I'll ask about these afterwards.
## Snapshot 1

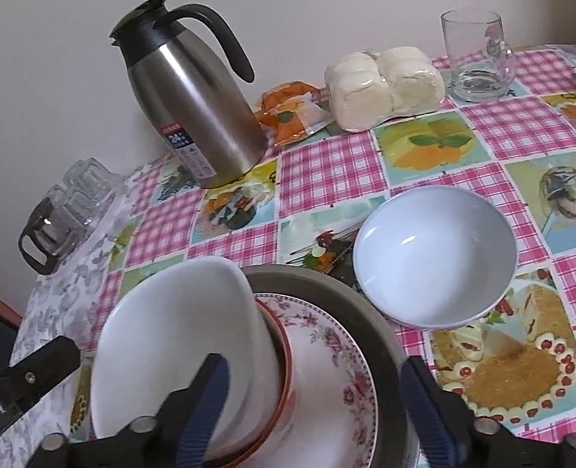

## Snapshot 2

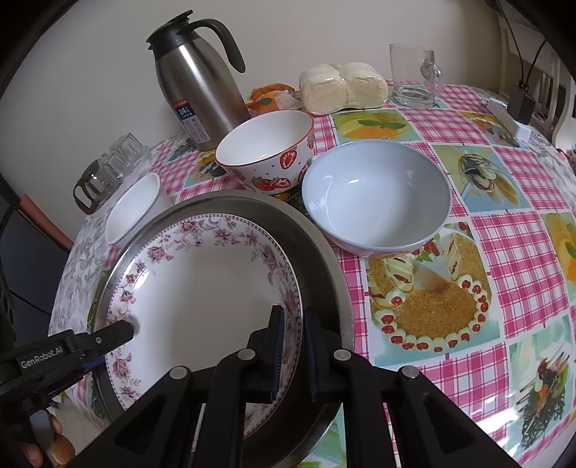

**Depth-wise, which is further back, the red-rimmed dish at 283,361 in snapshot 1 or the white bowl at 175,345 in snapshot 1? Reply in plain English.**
The white bowl is farther.

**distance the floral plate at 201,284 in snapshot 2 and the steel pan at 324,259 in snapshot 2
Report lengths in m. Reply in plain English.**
Looks like 0.112 m.

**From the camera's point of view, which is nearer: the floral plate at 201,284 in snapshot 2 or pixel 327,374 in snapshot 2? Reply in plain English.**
Should be pixel 327,374 in snapshot 2.

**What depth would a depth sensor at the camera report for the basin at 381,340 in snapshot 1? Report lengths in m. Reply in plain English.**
The depth is 0.183 m.

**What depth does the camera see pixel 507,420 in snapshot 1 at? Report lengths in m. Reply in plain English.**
It's roughly 0.158 m from the lens.

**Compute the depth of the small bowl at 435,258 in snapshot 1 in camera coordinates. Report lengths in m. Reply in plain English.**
0.241 m.

